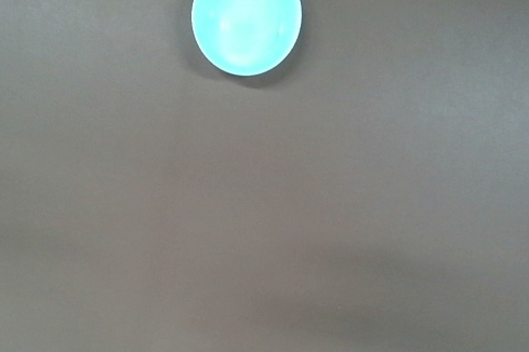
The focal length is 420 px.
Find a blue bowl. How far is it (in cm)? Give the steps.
Location: (246, 22)
Edge pixels: (192, 25), (301, 25)
Span in the image = 301 − 192 = 109 px
Real span ≈ 12.3 cm
Distance = focal length × real span ÷ span in the image = 420 × 12.3 ÷ 109 = 47.4 cm
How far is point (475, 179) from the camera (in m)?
0.54
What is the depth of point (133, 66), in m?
0.51
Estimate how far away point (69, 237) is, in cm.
57.8
